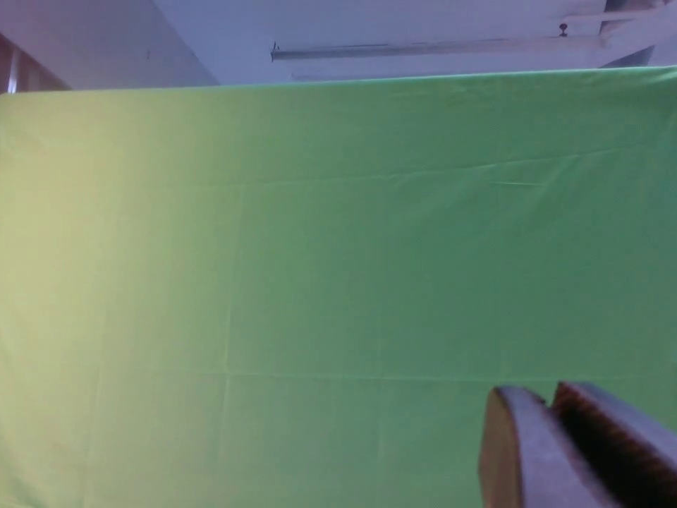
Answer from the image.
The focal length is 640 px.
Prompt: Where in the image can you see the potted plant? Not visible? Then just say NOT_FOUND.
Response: NOT_FOUND

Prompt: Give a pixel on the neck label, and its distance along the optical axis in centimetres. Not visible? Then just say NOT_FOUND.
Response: NOT_FOUND

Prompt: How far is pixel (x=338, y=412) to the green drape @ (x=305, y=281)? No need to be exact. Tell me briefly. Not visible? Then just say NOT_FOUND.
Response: ~16 centimeters

